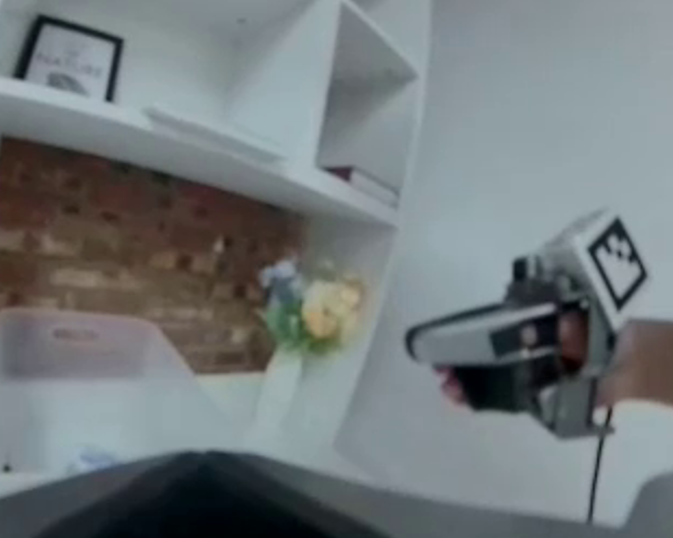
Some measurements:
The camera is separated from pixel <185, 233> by 649 millimeters.
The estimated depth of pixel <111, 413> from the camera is 467 millimeters.
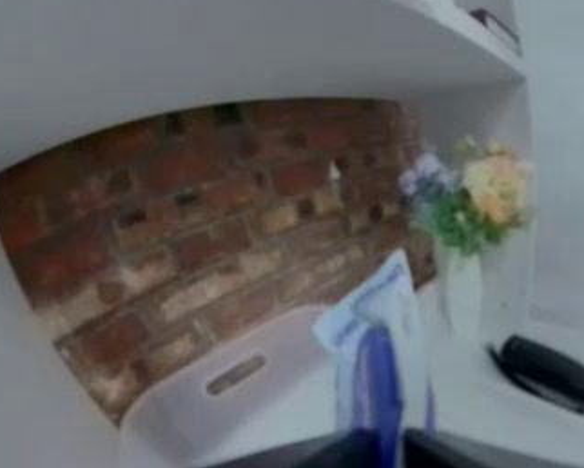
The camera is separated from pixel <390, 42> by 248 millimeters.
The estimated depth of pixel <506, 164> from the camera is 377 millimeters.
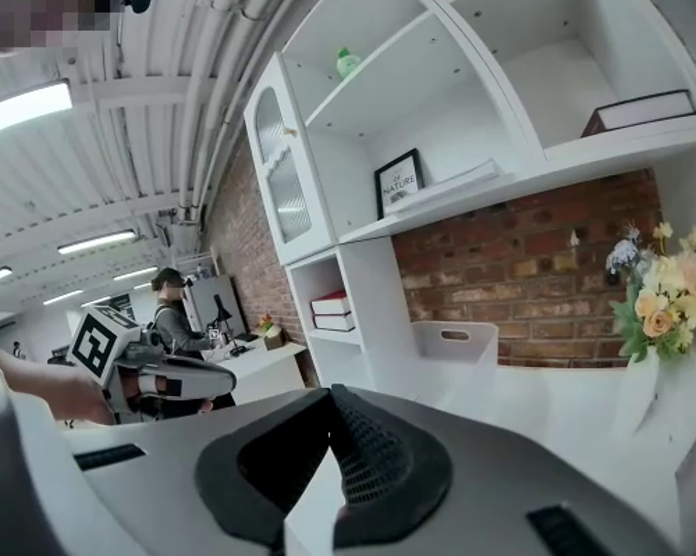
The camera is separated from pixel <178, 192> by 2494 millimeters.
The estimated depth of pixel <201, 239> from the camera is 3521 millimeters.
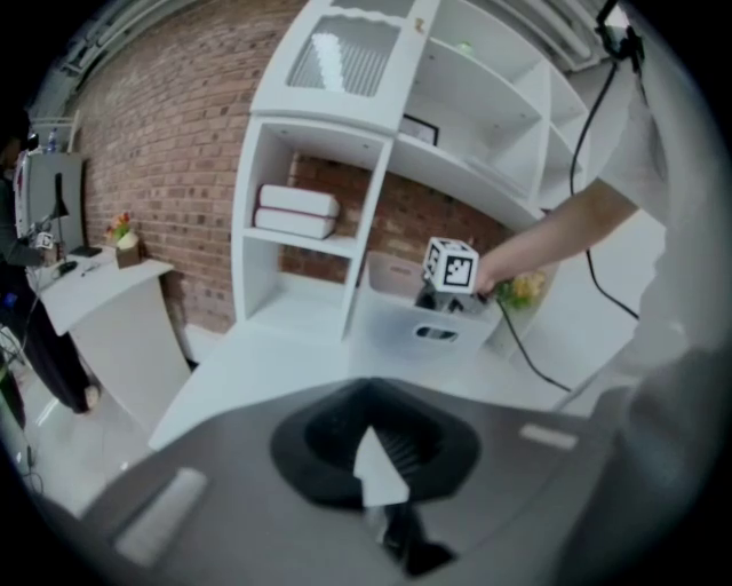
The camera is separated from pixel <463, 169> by 306 millimeters.
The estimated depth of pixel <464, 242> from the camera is 679 millimeters.
